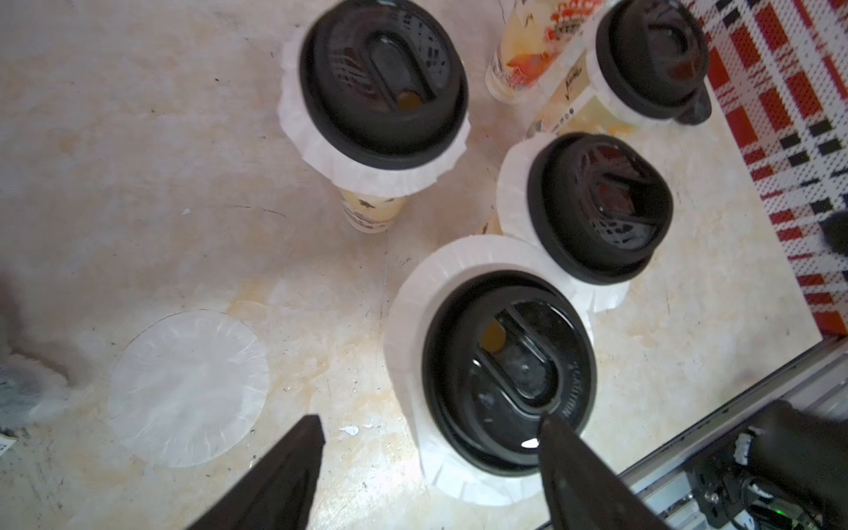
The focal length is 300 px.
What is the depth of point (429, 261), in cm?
14.6
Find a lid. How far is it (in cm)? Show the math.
Location: (599, 197)
Edges: (539, 154), (650, 256)
Apparent span = sqrt((650 - 539)**2 + (256 - 154)**2) = 151 px
True span ~ 7.9 cm
Depth = focal length * true span / apparent span = 300 * 7.9 / 151 = 15.7 cm
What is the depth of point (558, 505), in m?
0.081
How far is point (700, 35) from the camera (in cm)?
21.5
